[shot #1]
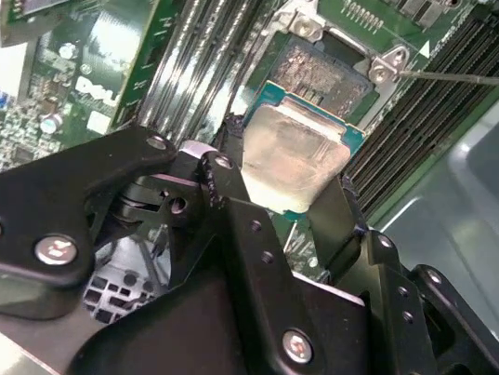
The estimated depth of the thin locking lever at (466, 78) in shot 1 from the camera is 18.4 cm.
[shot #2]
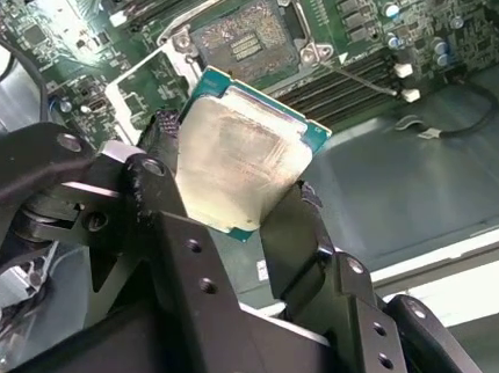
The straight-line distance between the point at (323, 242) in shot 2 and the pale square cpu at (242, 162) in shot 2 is 3.6 cm.
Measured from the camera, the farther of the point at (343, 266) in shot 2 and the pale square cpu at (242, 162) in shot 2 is the pale square cpu at (242, 162) in shot 2.
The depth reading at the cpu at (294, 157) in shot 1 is 14.6 cm.
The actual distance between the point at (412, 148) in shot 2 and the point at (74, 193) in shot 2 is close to 26.0 cm.
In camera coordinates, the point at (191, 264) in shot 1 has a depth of 9.8 cm.
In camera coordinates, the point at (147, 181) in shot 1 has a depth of 10.0 cm.
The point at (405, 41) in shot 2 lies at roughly 31.9 cm from the camera.
